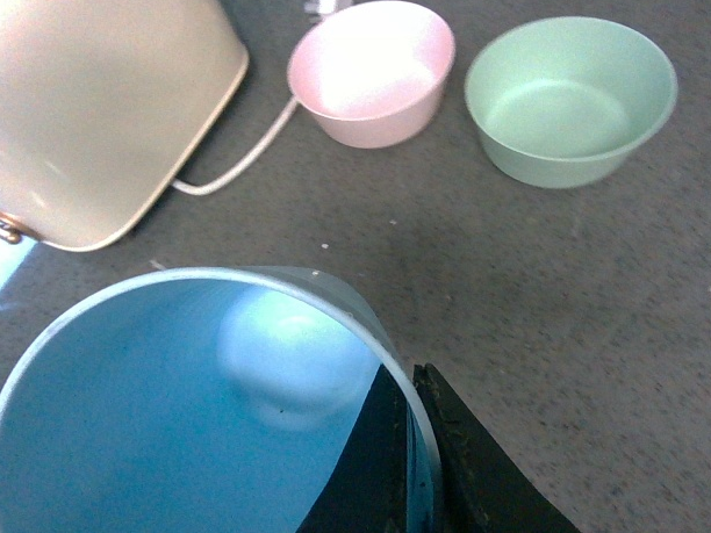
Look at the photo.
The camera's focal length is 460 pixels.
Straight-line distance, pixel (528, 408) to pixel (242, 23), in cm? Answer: 41.9
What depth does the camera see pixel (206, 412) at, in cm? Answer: 14.0
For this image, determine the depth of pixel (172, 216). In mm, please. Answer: 359
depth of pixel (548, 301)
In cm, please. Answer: 27.2
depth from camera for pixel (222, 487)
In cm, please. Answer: 12.6
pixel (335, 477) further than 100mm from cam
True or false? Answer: false
